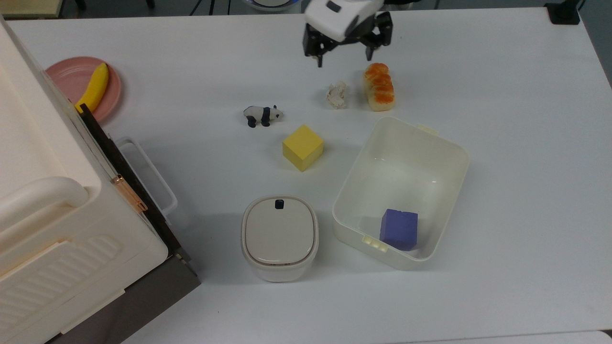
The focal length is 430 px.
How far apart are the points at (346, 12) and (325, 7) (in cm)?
3.0
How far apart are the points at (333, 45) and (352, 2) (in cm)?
13.8
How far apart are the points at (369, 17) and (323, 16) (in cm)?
9.1
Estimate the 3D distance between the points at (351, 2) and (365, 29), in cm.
8.7
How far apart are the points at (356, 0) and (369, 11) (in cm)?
3.3
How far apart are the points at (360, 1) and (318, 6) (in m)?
0.058
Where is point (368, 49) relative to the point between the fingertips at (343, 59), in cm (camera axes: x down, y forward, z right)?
-1.2, -2.0, 4.4
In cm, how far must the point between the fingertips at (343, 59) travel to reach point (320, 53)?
6.7
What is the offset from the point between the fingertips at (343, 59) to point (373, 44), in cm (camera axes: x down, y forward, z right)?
-1.2, -5.3, 4.8
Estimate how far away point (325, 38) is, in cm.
72.8
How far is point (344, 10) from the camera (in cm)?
58.2
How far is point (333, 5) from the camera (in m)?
0.585
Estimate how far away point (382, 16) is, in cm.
70.4
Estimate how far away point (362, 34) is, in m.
0.667
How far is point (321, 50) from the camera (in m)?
0.733
